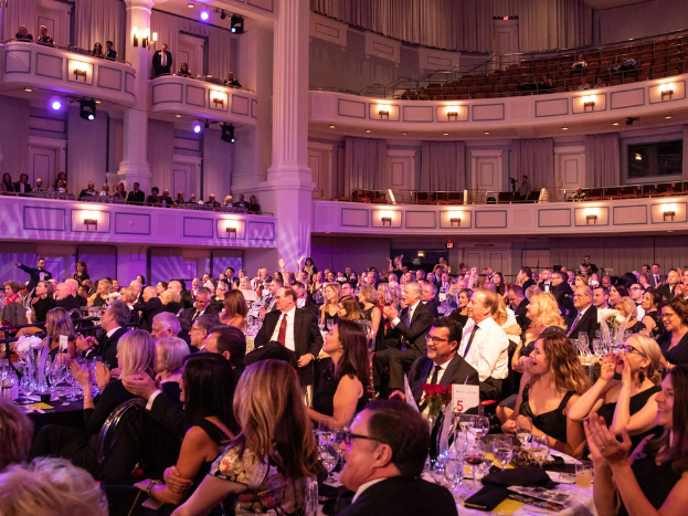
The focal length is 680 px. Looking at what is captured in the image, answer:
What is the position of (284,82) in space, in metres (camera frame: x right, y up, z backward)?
(-1.55, 4.56, -17.77)

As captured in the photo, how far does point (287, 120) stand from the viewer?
1776cm

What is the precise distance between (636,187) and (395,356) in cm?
1461

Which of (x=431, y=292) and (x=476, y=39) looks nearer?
(x=431, y=292)

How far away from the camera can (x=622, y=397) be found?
3.38m

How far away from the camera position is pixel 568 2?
22.6 meters

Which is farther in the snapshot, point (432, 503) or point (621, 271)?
point (621, 271)

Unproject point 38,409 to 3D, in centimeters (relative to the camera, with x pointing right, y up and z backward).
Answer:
(-181, -89, -406)

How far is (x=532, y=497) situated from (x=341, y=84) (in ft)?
63.5

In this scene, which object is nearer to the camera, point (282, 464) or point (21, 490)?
point (21, 490)

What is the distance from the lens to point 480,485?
2818 mm

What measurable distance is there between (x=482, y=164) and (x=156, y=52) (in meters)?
10.1

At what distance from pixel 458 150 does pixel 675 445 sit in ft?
63.8

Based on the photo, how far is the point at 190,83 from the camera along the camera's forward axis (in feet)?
55.2

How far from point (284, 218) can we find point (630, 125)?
32.8 ft

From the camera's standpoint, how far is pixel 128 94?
16005 millimetres

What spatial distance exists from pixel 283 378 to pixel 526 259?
18.9 meters

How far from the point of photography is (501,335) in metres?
4.76

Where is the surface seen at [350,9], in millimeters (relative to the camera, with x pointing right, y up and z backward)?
(202, 7605, -20921)

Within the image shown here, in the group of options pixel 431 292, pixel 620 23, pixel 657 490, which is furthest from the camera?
pixel 620 23

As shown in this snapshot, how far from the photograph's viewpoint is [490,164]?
21.2 meters

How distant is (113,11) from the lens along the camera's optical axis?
17467mm

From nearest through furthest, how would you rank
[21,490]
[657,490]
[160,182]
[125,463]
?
[21,490], [657,490], [125,463], [160,182]
